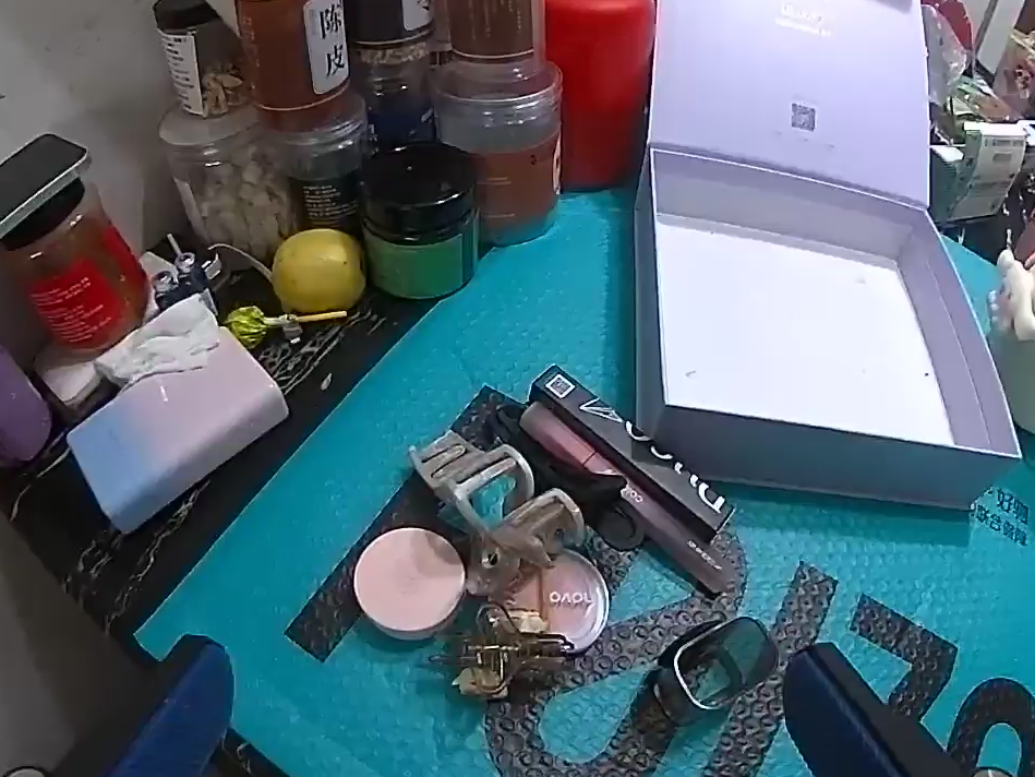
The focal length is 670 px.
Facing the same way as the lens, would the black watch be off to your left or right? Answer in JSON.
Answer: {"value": "right"}
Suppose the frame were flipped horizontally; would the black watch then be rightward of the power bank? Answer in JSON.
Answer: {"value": "no"}
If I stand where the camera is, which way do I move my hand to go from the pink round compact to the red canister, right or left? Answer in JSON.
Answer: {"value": "right"}
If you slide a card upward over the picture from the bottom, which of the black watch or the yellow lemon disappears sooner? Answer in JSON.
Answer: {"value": "the black watch"}
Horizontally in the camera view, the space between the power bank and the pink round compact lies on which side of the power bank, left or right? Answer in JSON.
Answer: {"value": "right"}
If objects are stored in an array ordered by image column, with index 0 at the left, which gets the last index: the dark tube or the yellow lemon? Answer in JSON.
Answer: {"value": "the dark tube"}
